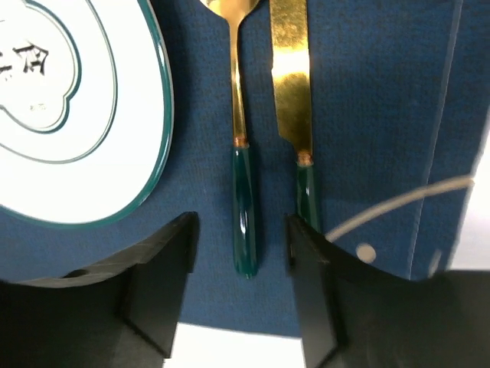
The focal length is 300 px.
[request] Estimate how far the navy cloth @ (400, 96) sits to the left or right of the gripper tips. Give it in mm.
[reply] right: 69
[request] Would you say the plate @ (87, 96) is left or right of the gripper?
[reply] left
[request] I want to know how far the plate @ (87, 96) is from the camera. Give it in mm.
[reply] 156
